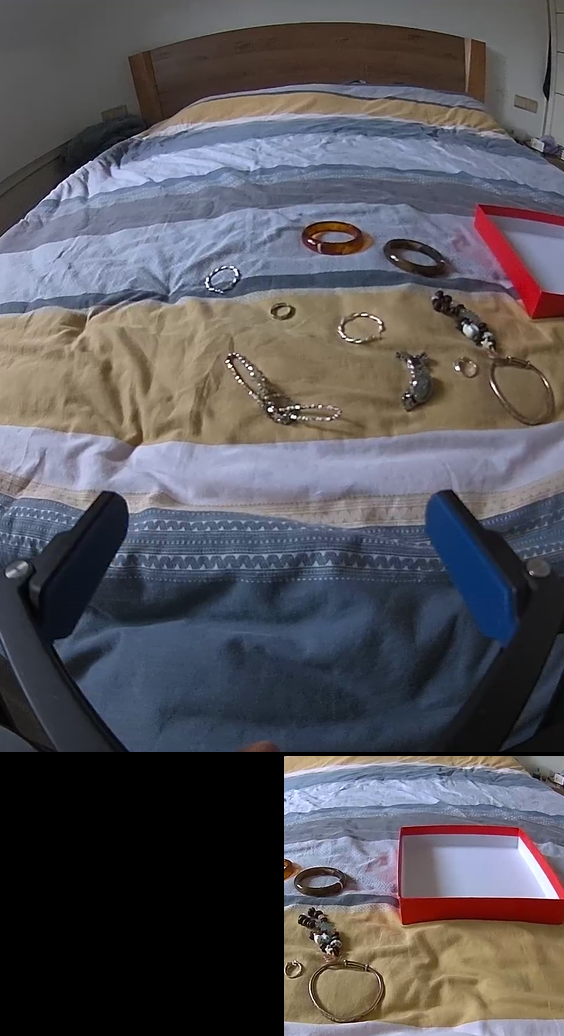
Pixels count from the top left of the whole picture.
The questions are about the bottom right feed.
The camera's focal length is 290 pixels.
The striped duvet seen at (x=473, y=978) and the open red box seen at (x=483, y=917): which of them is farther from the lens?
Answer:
open red box
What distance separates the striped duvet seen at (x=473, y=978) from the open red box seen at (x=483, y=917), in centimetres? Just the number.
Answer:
8.1
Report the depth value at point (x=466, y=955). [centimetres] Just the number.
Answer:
29.5
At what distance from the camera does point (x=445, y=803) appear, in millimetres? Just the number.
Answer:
742
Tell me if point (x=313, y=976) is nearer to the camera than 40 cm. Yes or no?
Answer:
Yes
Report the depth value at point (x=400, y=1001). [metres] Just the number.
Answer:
0.250
